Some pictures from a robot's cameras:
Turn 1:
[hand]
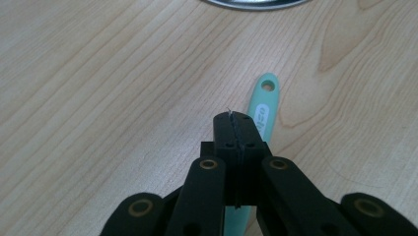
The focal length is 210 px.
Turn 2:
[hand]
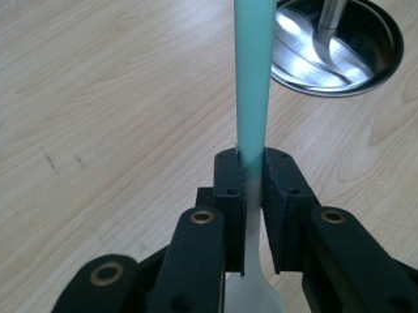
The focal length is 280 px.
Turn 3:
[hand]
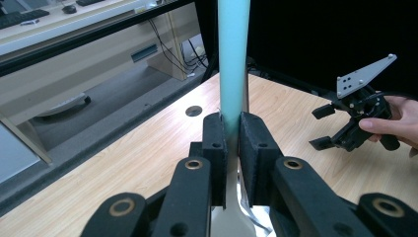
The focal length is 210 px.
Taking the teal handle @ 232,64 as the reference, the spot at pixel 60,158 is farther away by 122.9 cm.
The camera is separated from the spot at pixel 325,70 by 96.4 cm.
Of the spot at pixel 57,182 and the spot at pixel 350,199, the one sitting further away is the spot at pixel 57,182.
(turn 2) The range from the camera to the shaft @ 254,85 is 8.3 cm.
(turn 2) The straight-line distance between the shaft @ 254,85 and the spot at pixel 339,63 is 22.4 cm.
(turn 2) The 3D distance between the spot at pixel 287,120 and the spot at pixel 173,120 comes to 10.4 cm.
